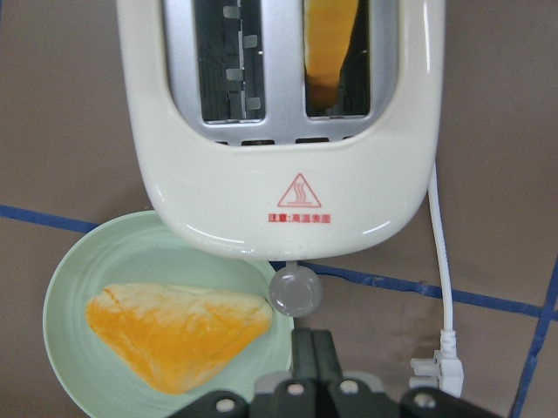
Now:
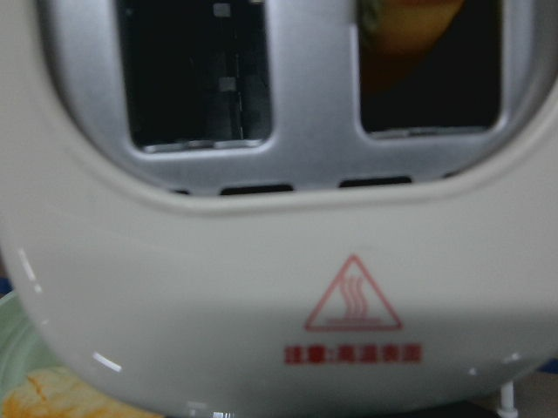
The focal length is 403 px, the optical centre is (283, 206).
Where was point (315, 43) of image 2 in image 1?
[285, 76]
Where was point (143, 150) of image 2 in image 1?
[207, 123]
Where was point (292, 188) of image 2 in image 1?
[274, 142]
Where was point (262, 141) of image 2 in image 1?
[261, 120]
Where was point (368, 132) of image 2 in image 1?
[309, 117]
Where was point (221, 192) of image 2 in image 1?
[241, 143]
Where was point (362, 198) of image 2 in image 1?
[304, 146]
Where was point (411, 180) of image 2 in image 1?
[328, 139]
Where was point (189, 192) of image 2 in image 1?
[227, 143]
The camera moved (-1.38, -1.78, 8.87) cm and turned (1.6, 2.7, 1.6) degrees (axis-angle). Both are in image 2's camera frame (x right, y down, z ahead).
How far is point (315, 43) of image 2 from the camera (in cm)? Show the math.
Same point in image 1: (285, 76)
Lens distortion: small
Without the rotation = (285, 76) rotated by (-1.6, -2.7, -1.6) degrees = (263, 88)
Disparity in x = 263 - 315 = -52 px
Pixels from centre = 263 - 283 = -20 px
Depth = (focal length · move right - pixels from centre · move ahead) / disparity = (403 · (-1.38) - (-20) · 8.87) / (-52) = (-556.14 - (-177.4)) / (-52) = -378.74 / (-52) = 7.3 cm
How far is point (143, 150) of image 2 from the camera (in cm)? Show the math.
Same point in image 1: (207, 123)
Lens distortion: small
Without the rotation = (207, 123) rotated by (-1.6, -2.7, -1.6) degrees = (185, 136)
Disparity in x = 185 - 143 = 42 px
Pixels from centre = 185 - 283 = -98 px
Depth = (focal length · move right - pixels from centre · move ahead) / disparity = (403 · (-1.38) - (-98) · 8.87) / 42 = (-556.14 - (-869.26)) / 42 = 313.12 / 42 = 7.5 cm
